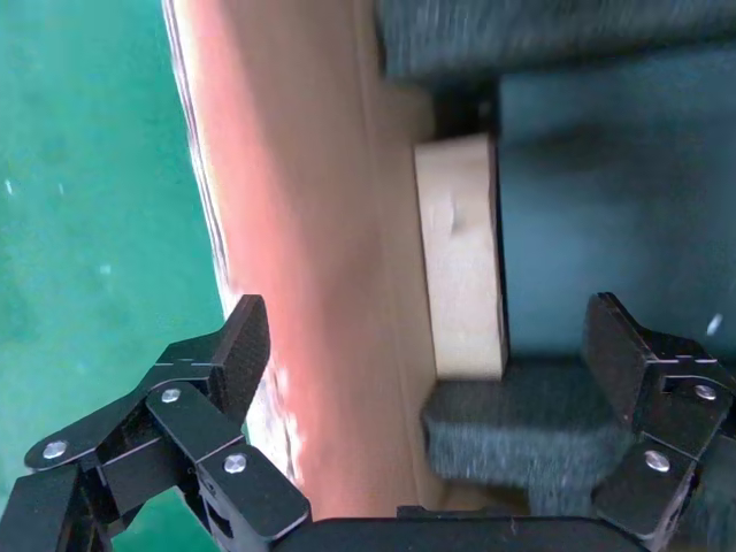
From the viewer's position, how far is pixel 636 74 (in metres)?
0.338

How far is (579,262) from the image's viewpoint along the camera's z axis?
1.268ft

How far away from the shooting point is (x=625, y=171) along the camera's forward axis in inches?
14.09

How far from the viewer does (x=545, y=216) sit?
387 mm

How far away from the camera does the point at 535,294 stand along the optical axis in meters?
0.406

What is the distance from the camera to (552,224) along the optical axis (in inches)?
15.23

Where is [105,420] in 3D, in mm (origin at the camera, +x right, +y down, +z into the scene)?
(-54, 29, 103)

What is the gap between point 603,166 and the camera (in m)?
0.362

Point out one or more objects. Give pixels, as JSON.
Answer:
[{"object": "box", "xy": [460, 260]}]

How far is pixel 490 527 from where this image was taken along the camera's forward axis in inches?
2.81
